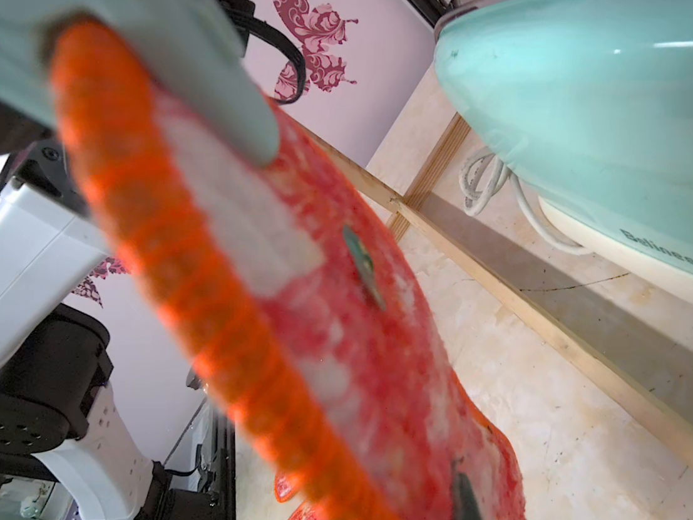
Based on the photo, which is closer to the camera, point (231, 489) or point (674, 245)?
point (674, 245)

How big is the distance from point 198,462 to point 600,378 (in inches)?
27.69

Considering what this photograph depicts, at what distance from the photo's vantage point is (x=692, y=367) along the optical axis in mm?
200

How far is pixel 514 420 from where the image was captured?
28.5 cm

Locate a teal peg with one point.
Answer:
(138, 29)

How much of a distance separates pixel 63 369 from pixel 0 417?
4.6cm

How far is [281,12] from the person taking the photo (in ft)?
2.317

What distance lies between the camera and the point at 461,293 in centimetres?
39.0

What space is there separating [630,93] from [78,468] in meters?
0.521

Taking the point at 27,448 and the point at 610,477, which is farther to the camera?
the point at 27,448

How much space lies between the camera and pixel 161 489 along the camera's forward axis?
0.597m

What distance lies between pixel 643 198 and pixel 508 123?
0.073 metres

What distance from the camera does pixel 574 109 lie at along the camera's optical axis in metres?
0.142

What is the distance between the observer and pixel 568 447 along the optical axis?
0.802 feet

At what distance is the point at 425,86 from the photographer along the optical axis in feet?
2.225

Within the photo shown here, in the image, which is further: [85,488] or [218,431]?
[218,431]

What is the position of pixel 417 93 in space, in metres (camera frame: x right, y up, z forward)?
(0.124, 0.262, 0.699)

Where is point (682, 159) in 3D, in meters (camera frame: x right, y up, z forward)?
(0.109, 0.031, 0.118)
